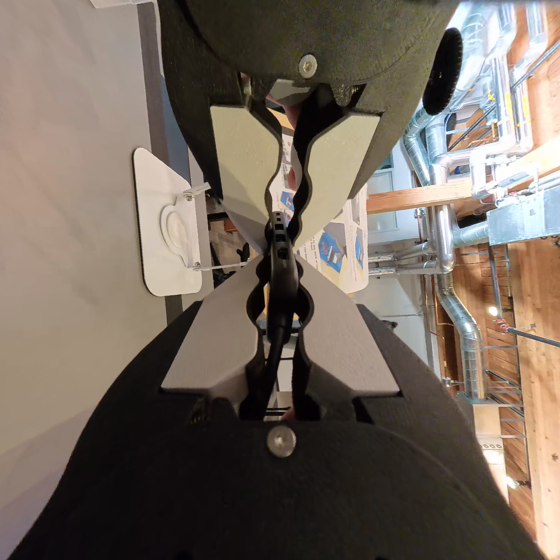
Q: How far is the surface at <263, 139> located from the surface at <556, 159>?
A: 2.78 meters
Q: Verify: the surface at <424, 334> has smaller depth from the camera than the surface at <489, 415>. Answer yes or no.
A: no
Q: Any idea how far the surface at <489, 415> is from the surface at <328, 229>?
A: 3.55 meters
